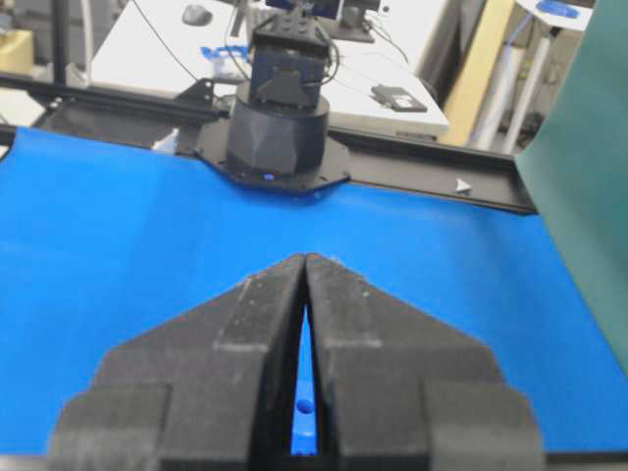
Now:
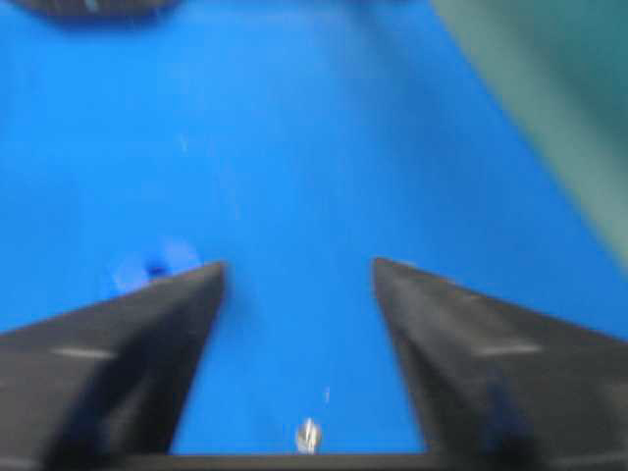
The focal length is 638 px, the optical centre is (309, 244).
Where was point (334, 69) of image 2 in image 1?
[463, 265]
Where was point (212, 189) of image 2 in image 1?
hidden
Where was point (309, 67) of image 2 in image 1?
[442, 260]
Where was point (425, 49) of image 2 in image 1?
[544, 263]
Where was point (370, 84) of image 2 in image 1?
[493, 284]
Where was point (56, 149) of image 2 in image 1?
[234, 286]
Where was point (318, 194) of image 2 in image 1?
hidden
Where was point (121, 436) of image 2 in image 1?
on the gripper
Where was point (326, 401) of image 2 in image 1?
out of view
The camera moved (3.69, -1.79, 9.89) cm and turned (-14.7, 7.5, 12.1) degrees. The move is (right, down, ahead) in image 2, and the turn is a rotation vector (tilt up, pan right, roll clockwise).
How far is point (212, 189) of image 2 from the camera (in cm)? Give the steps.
In image 1: hidden, so can't triangulate
Depth: about 47.3 cm
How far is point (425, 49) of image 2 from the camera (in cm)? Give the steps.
In image 1: (544, 263)
Lens distortion: small
Corrected for the turn = (544, 263) rotated by (14.7, -7.5, -12.1) degrees = (441, 59)
Disparity in x = 441 - 425 = 16 px
Pixels from centre = 441 - 309 = 132 px
Depth = (focal length * move right - pixels from centre * move ahead) / disparity = (638 * 3.69 - 132 * 9.89) / 16 = (2354.22 - 1305.48) / 16 = 1048.74 / 16 = 65.5 cm
